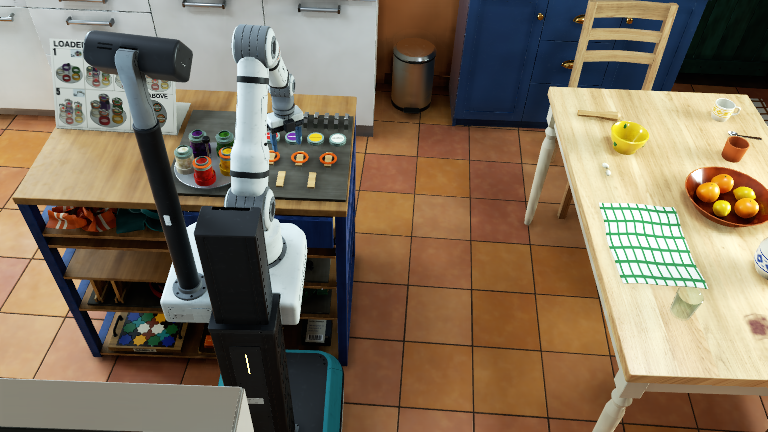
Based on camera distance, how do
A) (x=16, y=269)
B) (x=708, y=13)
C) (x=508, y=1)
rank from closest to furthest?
(x=16, y=269), (x=508, y=1), (x=708, y=13)

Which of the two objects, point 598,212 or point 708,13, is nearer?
point 598,212

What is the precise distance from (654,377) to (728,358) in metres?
0.235

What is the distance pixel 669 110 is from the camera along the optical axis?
8.828ft

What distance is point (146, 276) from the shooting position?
7.602ft

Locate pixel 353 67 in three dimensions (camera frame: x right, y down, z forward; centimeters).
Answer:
(-15.7, -76.5, 337.1)

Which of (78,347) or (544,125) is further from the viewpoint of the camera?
(544,125)

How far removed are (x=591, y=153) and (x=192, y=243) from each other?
1.507 meters

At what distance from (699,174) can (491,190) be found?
1247 millimetres

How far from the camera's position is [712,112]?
2645 mm

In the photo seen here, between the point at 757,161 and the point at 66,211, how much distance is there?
250.3 cm

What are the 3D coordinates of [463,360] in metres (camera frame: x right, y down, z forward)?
(0.330, 0.600, 2.717)

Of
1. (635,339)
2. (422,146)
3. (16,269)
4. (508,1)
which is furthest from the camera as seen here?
(422,146)

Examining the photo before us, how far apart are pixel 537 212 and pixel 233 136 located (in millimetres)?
1788

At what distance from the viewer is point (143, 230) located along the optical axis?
2.174 meters

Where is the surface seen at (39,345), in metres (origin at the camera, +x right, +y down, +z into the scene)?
(-1.420, 0.534, 2.696)

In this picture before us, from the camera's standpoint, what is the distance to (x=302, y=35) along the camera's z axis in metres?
3.248

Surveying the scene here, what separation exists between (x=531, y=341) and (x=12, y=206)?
8.490 feet

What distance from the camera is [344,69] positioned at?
338.1 centimetres

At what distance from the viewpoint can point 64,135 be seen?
7.384 feet

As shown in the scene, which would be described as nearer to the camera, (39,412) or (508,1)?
(39,412)

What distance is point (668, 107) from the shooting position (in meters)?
2.706

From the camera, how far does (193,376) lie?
2.620 meters
